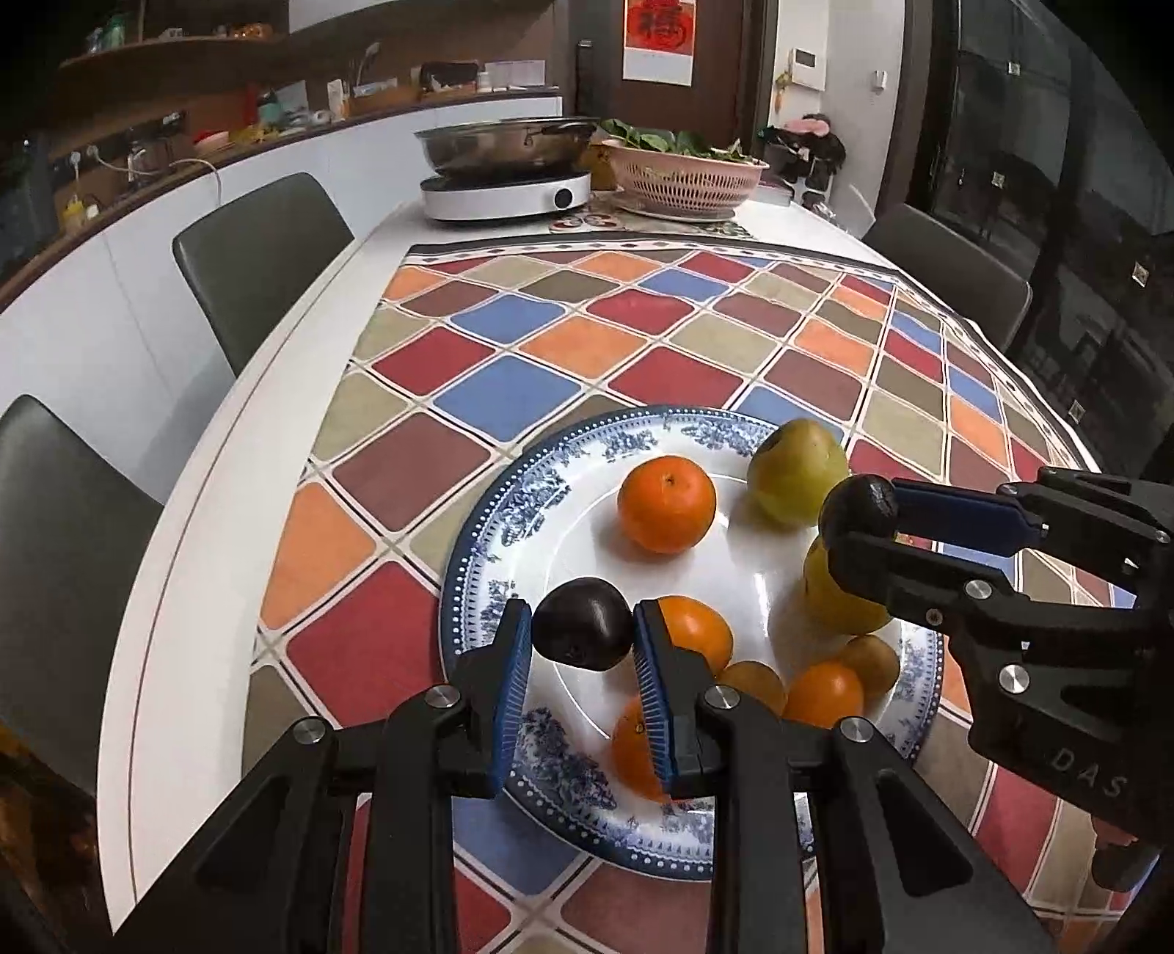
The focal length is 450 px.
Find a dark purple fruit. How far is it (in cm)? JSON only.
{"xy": [585, 624], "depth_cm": 10.8}
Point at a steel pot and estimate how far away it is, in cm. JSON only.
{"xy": [511, 147], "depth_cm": 42.7}
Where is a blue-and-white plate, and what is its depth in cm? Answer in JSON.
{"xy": [544, 528], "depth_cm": 19.2}
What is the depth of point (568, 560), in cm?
18.6
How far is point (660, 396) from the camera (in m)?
0.27
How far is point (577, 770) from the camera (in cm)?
12.7
